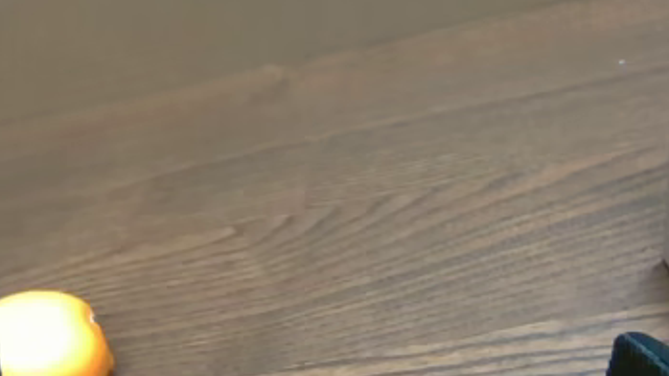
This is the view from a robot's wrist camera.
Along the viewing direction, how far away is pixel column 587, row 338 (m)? 0.289 metres
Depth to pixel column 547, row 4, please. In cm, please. 58.8 centimetres
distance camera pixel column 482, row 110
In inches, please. 18.2 inches
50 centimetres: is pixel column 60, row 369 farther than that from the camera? no
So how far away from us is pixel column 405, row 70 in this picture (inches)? 21.2 inches
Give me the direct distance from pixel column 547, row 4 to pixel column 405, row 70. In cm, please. 16.6 centimetres
